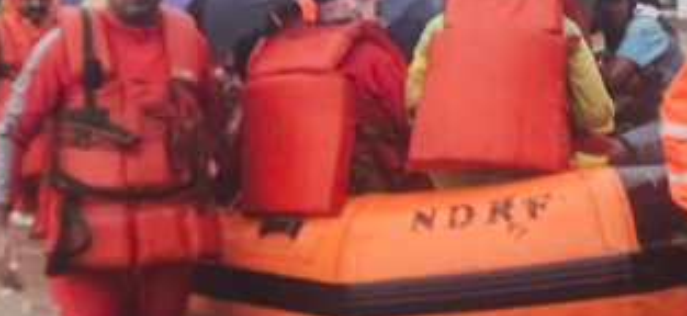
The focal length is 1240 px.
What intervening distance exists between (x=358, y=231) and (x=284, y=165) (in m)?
0.39

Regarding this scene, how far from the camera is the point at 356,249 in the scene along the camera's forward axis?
3991 millimetres

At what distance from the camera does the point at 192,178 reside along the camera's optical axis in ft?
13.0

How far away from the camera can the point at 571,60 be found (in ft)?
13.4

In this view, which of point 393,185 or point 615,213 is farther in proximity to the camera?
point 393,185

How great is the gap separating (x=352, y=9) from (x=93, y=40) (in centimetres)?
103

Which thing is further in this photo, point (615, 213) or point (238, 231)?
point (238, 231)

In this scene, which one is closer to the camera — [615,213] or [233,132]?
[615,213]

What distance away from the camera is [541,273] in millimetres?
3711

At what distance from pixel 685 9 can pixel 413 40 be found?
2685cm

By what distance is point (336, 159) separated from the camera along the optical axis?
4.13m

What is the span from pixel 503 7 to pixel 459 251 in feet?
2.77

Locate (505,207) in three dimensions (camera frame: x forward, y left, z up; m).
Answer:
(3.84, -0.50, -0.15)

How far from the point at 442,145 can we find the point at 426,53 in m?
0.38

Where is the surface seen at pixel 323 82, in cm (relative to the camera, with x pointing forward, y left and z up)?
(415, 7, 25)

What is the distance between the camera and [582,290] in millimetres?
3688

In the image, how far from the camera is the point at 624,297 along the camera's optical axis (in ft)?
12.0

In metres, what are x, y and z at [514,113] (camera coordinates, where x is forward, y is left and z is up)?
(3.92, -0.54, 0.14)

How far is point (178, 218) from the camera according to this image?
388 centimetres

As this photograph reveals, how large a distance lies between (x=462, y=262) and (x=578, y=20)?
3.38ft

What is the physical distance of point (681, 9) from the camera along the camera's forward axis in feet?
102
